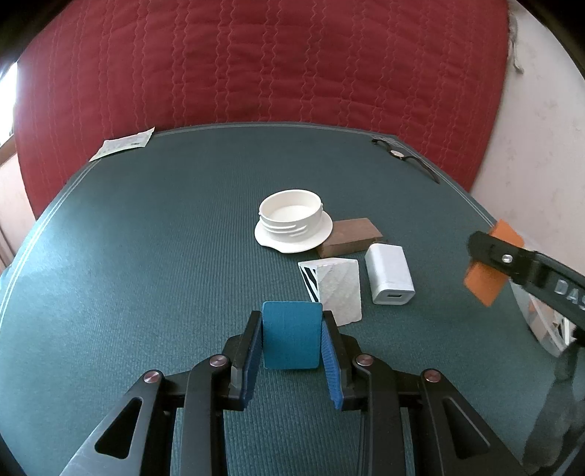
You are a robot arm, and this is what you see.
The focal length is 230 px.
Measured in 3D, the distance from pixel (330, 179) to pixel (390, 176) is 4.5 inches.
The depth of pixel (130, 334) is 4.4 inches.
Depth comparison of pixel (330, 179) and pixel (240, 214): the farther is pixel (330, 179).
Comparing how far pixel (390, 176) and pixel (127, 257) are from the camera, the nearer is pixel (127, 257).
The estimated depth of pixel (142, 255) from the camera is 6.4 inches.
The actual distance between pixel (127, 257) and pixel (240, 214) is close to 4.4 inches.
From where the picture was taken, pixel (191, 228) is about 7.6 inches away.
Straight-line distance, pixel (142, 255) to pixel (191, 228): 2.0 inches.
